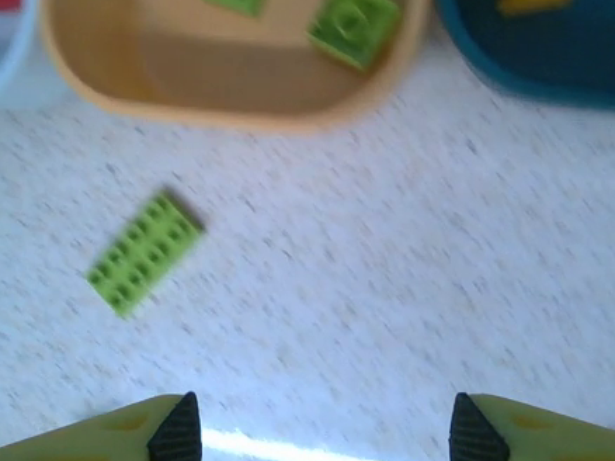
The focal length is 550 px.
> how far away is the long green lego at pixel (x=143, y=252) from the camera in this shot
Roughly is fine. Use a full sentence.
From the viewpoint of this photo, the long green lego at pixel (x=143, y=252) is 29 centimetres away.
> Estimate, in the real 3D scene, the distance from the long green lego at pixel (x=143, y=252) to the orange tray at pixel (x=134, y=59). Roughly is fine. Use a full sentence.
The segment joining the long green lego at pixel (x=143, y=252) and the orange tray at pixel (x=134, y=59) has a length of 10 centimetres.
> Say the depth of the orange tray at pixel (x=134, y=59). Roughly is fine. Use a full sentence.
Along the camera's viewing axis, the orange tray at pixel (x=134, y=59) is 29 centimetres out.
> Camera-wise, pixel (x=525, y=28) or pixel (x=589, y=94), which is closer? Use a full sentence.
The nearer to the camera, of pixel (x=525, y=28) and pixel (x=589, y=94), is pixel (x=589, y=94).
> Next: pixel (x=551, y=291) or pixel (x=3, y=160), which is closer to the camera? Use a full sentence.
Of the two, pixel (x=551, y=291) and pixel (x=3, y=160), the one nearest the camera is pixel (x=551, y=291).
